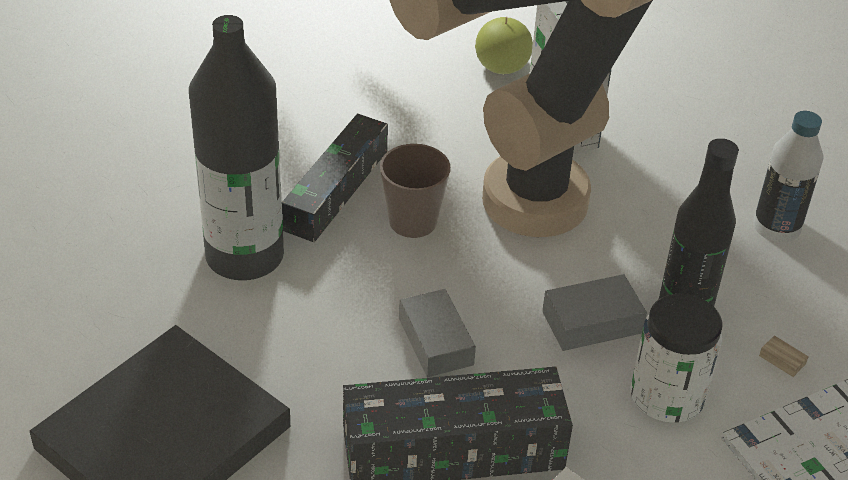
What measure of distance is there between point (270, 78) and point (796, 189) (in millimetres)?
598

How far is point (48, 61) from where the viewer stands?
1.817m

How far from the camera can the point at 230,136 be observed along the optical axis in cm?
140.4

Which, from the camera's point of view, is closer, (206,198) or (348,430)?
(348,430)

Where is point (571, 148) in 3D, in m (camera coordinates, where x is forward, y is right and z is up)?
(1.572, 0.165, 0.102)

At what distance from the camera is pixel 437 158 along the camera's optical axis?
1.591 meters

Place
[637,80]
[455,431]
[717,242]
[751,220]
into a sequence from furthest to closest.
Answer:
[637,80] > [751,220] > [717,242] > [455,431]

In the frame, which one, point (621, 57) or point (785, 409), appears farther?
point (621, 57)

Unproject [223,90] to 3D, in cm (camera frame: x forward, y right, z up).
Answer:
(137.8, -19.7, 14.7)

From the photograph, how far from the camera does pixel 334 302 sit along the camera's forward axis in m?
1.528

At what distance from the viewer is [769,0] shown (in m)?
1.978

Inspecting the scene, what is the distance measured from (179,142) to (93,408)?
1.450 feet

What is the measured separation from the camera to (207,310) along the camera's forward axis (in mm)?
1512

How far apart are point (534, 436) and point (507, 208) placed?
346 millimetres

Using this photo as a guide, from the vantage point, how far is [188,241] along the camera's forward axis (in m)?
1.588

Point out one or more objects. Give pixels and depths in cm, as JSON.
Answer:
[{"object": "box", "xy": [163, 418], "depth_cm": 136.7}]

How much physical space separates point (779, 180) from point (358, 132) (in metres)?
0.488

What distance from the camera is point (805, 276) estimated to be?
1.583 metres
